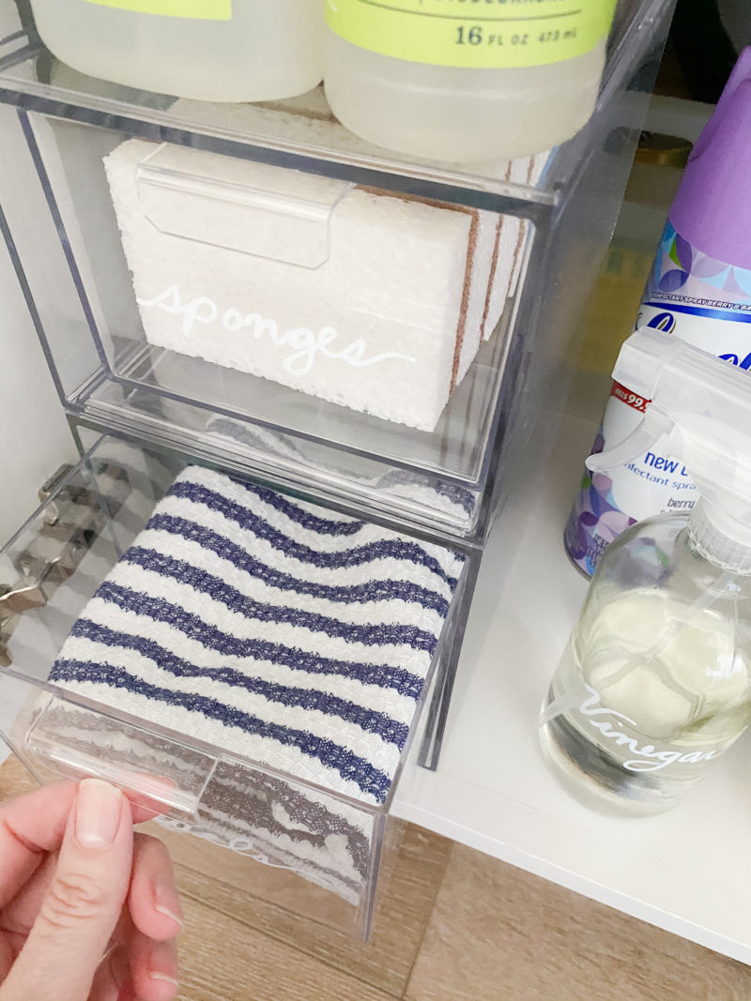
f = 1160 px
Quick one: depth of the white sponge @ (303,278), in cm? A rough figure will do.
34 centimeters, roughly.
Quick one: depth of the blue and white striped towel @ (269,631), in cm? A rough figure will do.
41 centimeters, roughly.
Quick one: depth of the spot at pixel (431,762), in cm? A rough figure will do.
43 centimeters, roughly.
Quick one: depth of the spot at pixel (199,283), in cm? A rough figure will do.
36 centimeters, roughly.
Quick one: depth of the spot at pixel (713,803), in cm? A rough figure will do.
42 centimeters, roughly.
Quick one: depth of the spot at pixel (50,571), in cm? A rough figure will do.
43 centimeters, roughly.
